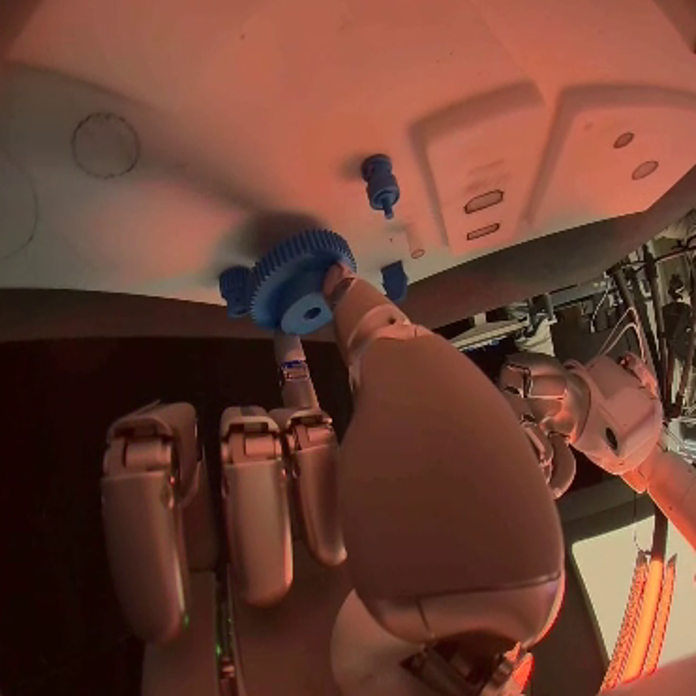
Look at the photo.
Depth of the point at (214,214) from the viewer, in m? 0.099 metres
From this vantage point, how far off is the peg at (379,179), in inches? 3.8 inches
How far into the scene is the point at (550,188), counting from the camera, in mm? 111 millimetres
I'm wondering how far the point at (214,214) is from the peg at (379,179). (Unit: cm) 7.2 centimetres
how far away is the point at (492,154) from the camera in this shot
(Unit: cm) 9.1 centimetres
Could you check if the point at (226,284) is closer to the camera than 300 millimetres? Yes
